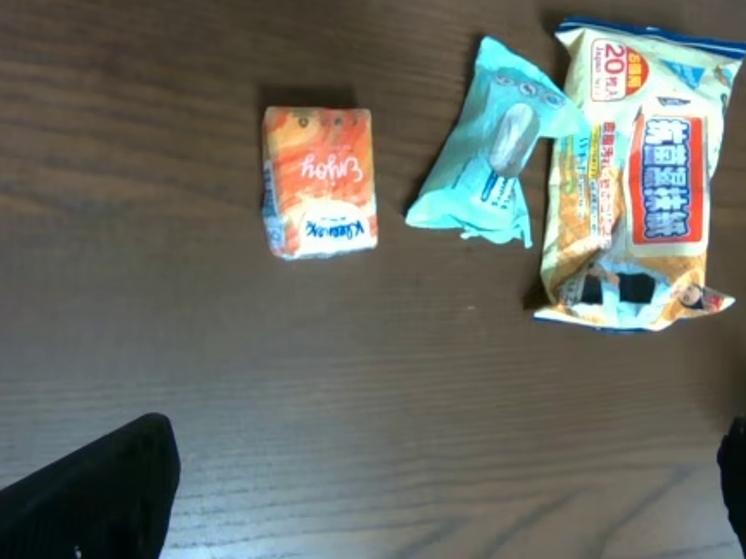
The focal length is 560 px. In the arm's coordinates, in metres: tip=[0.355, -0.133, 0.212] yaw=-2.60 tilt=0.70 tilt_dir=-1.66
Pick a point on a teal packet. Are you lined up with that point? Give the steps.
Teal packet: at (518, 111)
Spot straight below the gripper: (253, 344)
Error right in the image ≈ 0.131 m
Error up in the image ≈ 0.131 m
Image right, in the arm's axes = (cos(yaw), sin(yaw)) = (cos(-2.60), sin(-2.60)) = (-0.857, -0.516)
Image up, in the arm's axes = (-sin(yaw), cos(yaw)) = (0.516, -0.857)
Move = error right × image right + error up × image up = 0.131 × (-0.857, -0.516) + 0.131 × (0.516, -0.857) = (-0.045, -0.180) m
Target = tip + move = (0.355, -0.133) + (-0.045, -0.180) = (0.310, -0.313) m
Distance to move = √((-0.045)² + (-0.180)²) = 0.186 m
Lined up (within 0.02 m)? 0.186 ≥ 0.02, so no
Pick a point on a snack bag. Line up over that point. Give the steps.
Snack bag: at (650, 76)
Spot straight below the gripper: (253, 344)
Error right in the image ≈ 0.214 m
Error up in the image ≈ 0.161 m
Image right, in the arm's axes = (cos(yaw), sin(yaw)) = (cos(-2.60), sin(-2.60)) = (-0.857, -0.516)
Image up, in the arm's axes = (-sin(yaw), cos(yaw)) = (0.516, -0.857)
Move = error right × image right + error up × image up = 0.214 × (-0.857, -0.516) + 0.161 × (0.516, -0.857) = (-0.100, -0.248) m
Target = tip + move = (0.355, -0.133) + (-0.100, -0.248) = (0.255, -0.381) m
Distance to move = √((-0.100)² + (-0.248)²) = 0.267 m
Lined up already (within 0.02 m)? 0.267 ≥ 0.02, so no
